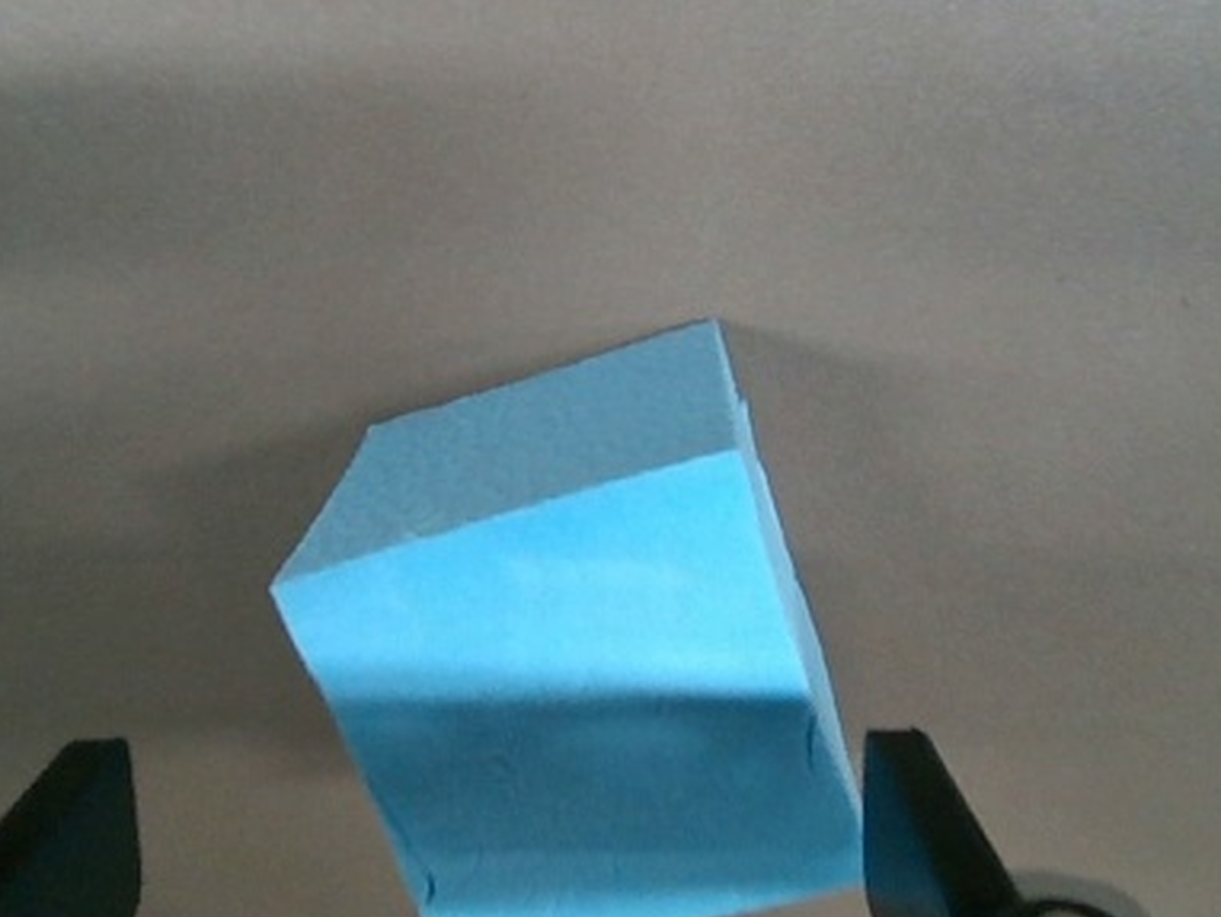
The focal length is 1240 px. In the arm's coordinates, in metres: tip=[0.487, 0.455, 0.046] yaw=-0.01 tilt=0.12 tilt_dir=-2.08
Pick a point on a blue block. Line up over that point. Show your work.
Blue block: at (544, 608)
Going straight down, the gripper lands at: (501, 758)
Offset right in the image ≈ 0.008 m
Offset up in the image ≈ 0.029 m
Image right, in the arm's axes = (cos(yaw), sin(yaw)) = (cos(-0.01), sin(-0.01)) = (1.000, -0.010)
Image up, in the arm's axes = (-sin(yaw), cos(yaw)) = (0.010, 1.000)
Move = offset right · image right + offset up · image up = 0.008 · (1.000, -0.010) + 0.029 · (0.010, 1.000) = (0.008, 0.029) m
Target = tip + move = (0.487, 0.455) + (0.008, 0.029) = (0.495, 0.484) m
Length of the move = √(0.008² + 0.029²) = 0.030 m
Already lined up (within 0.02 m)? 0.030 ≥ 0.02, so no
